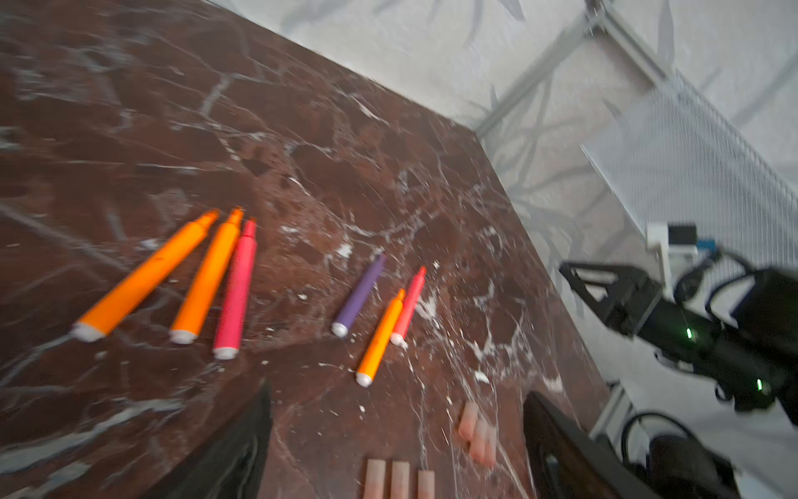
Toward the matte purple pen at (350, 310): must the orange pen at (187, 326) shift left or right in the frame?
right
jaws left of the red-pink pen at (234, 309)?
no
